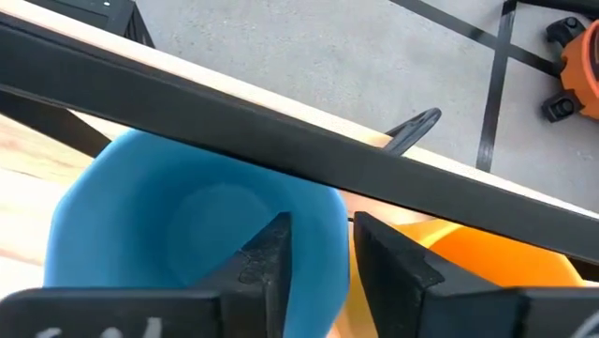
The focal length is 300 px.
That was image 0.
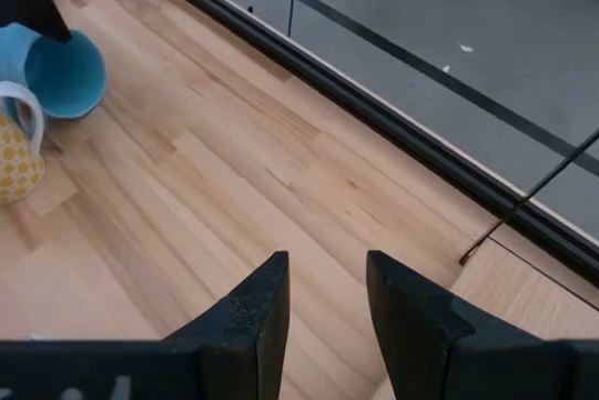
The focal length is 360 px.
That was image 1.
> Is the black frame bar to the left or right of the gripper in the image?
right
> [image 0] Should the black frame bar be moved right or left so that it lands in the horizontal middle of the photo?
right
